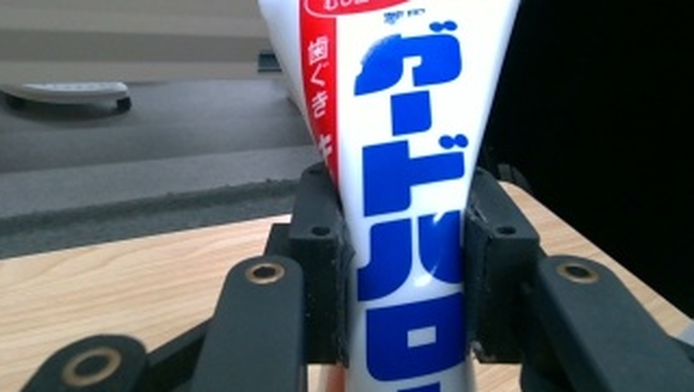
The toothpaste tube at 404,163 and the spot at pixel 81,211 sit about 129.4 cm from each other.
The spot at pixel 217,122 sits 169.5 cm from the camera.
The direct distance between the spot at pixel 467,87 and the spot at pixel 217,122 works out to 170.2 cm.
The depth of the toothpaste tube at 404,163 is 8.4 cm.
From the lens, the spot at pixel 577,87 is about 113.0 cm away.
